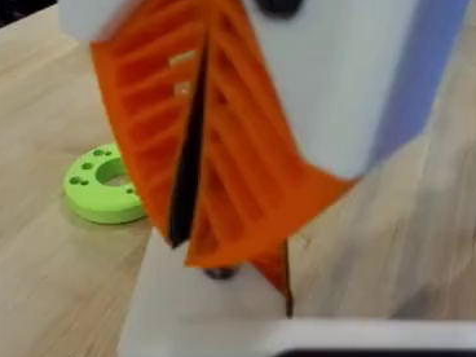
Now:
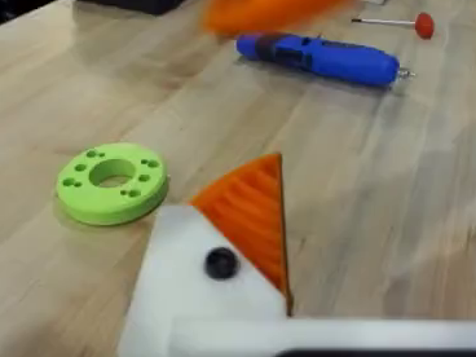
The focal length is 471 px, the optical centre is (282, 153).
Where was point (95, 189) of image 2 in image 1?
[101, 187]
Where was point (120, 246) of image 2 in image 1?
[127, 244]
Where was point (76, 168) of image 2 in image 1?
[83, 167]
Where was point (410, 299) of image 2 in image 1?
[416, 298]
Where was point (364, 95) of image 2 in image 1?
hidden
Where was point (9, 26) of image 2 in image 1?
[17, 26]
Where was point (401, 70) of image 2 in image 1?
hidden
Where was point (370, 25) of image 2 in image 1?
hidden
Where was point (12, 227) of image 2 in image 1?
[19, 224]
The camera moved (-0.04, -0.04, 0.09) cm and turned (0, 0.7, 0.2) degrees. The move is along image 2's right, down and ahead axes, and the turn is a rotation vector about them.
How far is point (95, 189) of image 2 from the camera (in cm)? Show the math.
In image 1: (101, 187)
Lens distortion: small
With the camera's turn undone = (101, 187) rotated by (0, -0.7, -0.2) degrees = (94, 188)
Parallax in x = 94 − 95 = -1 px, too small to triangulate
Estimated depth ≈ 38.1 cm
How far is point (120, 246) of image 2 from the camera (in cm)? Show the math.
In image 1: (127, 244)
Lens distortion: small
With the camera's turn undone = (127, 244) rotated by (0, -0.7, -0.2) degrees = (121, 245)
Parallax in x = 121 − 120 = 1 px, too small to triangulate
Estimated depth ≈ 36.2 cm
